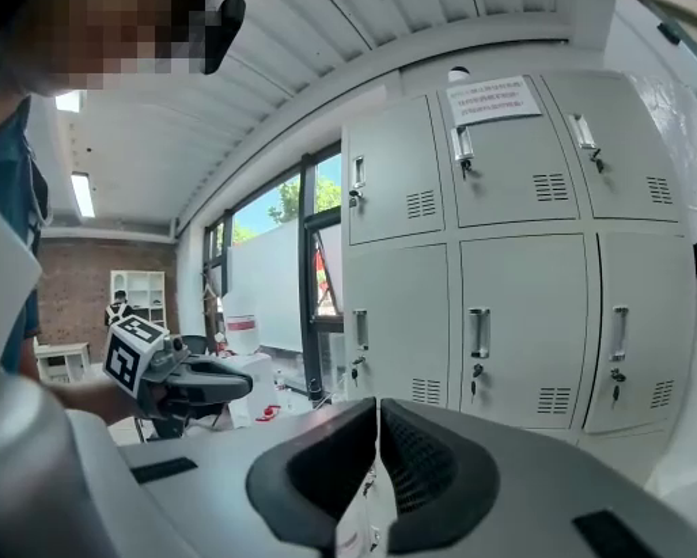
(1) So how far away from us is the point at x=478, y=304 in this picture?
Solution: ~38.1 centimeters
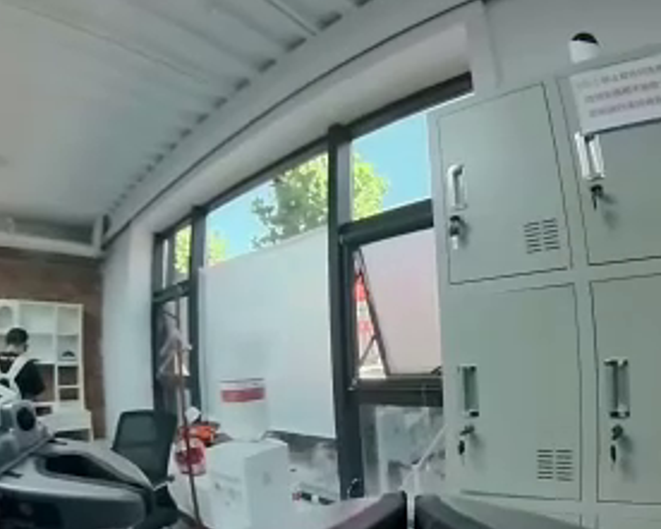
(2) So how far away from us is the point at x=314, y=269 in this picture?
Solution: ~229.2 centimeters
